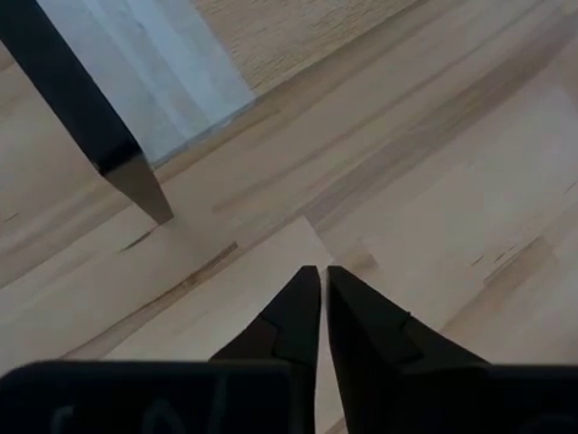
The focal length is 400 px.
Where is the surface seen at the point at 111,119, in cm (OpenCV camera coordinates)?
(-4.0, -2.2, 8.8)

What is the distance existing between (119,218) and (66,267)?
0.044 m

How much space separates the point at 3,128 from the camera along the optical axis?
246 millimetres

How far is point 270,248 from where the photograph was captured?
0.279m

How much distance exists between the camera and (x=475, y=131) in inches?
12.89

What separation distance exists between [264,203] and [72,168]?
12.6 centimetres

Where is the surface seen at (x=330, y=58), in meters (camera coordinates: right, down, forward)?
(0.032, -0.121, 0.302)

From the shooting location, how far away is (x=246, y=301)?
0.272m

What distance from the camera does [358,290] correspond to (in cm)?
8.8

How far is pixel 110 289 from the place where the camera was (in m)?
0.252

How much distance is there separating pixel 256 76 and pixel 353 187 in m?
0.108

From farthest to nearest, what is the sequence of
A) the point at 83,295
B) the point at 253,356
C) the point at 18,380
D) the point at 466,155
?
the point at 466,155, the point at 83,295, the point at 253,356, the point at 18,380

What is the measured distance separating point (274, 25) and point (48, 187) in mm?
193

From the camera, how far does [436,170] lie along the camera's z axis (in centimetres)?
31.6

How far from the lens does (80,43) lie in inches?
4.63

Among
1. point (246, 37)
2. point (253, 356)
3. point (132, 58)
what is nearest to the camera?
point (253, 356)

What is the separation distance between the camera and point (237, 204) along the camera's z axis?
0.906 ft

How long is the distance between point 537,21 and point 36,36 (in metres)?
0.410

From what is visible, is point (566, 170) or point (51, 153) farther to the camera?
point (566, 170)

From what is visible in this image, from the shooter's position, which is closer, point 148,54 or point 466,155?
point 148,54

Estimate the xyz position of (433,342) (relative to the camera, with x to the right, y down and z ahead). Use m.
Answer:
(0.024, 0.021, 0.064)

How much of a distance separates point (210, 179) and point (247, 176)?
25 millimetres

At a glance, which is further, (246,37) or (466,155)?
(466,155)
